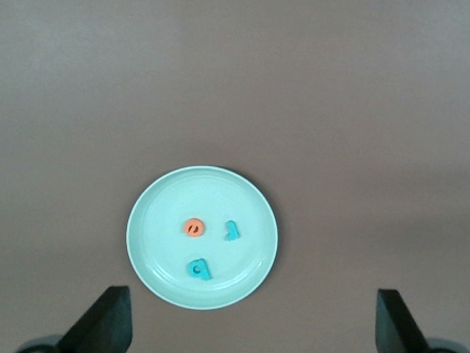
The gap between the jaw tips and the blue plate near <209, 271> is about 438 millimetres.
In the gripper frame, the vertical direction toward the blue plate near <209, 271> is down.
